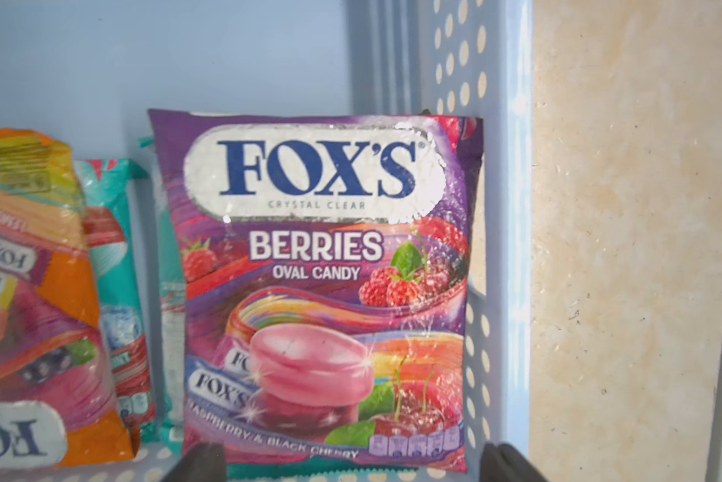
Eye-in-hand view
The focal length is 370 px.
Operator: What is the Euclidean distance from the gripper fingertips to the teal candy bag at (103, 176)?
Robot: roughly 0.161 meters
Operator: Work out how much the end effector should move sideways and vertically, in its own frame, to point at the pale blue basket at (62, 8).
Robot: 0.137 meters to the left and 0.100 meters up
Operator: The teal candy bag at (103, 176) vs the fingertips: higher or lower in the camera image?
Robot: higher
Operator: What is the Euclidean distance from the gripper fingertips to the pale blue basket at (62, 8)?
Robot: roughly 0.227 meters
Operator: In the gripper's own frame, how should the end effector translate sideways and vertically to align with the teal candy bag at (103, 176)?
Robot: 0.113 meters to the left and 0.033 meters up
